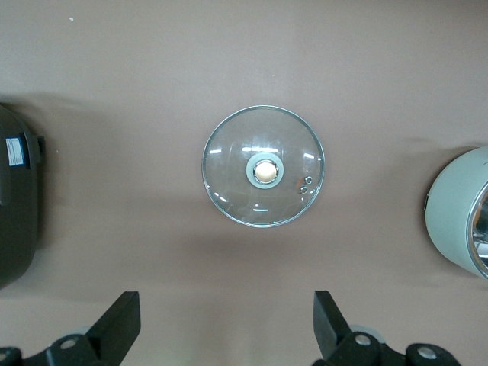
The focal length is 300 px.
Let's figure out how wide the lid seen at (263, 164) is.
Approximately 23.8 cm
